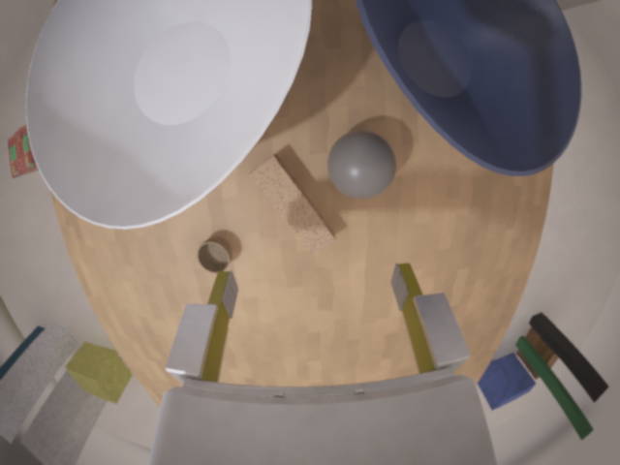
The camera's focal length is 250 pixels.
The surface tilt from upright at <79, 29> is 32 degrees.
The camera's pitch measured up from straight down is 22 degrees.
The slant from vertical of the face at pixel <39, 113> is 17 degrees.
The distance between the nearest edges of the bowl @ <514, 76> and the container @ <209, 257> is 0.20 m.
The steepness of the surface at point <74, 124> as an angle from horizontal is 53 degrees.
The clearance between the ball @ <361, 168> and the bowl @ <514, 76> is 0.04 m.
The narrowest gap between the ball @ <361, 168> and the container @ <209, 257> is 0.12 m.
